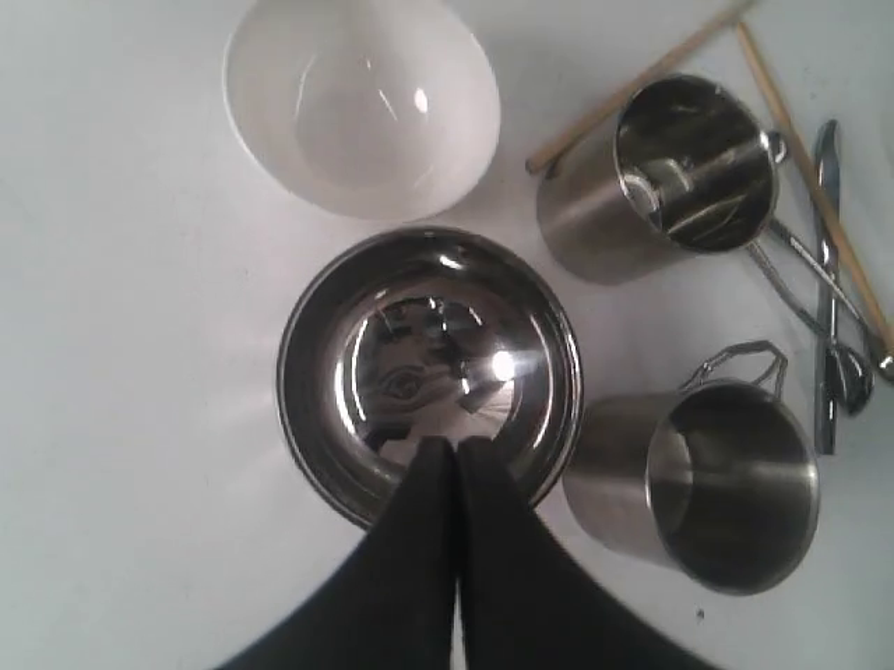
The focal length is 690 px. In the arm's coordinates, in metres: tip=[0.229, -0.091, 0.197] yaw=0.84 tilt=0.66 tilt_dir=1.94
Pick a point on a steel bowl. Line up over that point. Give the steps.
Steel bowl: pixel (426, 363)
Where the gripper would land: (327, 472)
Gap right in the picture ≈ 0.040 m
Gap up in the picture ≈ 0.041 m
Picture right, in the arm's axes = (cos(yaw), sin(yaw)) = (cos(0.84), sin(0.84)) = (0.667, 0.745)
Picture up, in the arm's axes = (-sin(yaw), cos(yaw)) = (-0.745, 0.667)
Move = gap right * picture right + gap up * picture up = 0.040 * (0.667, 0.745) + 0.041 * (-0.745, 0.667) = (-0.004, 0.057) m
Target = tip + move = (0.229, -0.091) + (-0.004, 0.057) = (0.225, -0.034) m
Length of the move = sqrt((-0.004)^2 + 0.057^2) = 0.057 m
Already lined up (within 0.02 m)? 0.057 >= 0.02, so no
